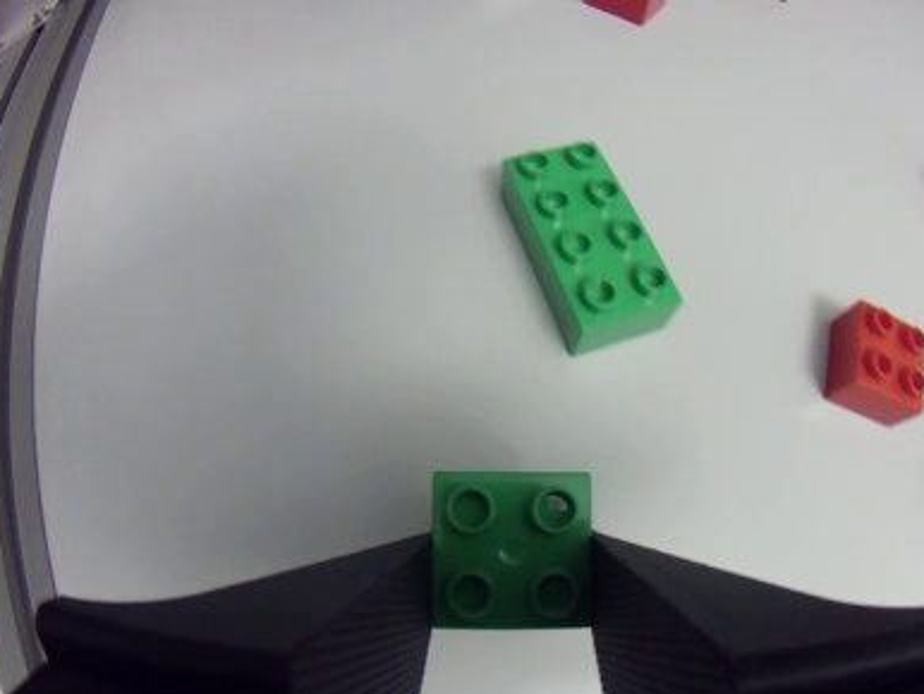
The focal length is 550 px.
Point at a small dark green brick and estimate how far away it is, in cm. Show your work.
Pixel: (511, 542)
Edges: (512, 472), (512, 628)
Apparent size = 628 - 472 = 156 px
Actual size: about 3.2 cm
Distance from the camera = focal length * actual size / apparent size = 550 * 3.2 / 156 = 11.3 cm
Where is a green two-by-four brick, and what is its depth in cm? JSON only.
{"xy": [592, 245], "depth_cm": 14.3}
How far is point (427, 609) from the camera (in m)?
0.102
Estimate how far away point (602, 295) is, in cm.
14.2
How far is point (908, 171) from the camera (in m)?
0.201
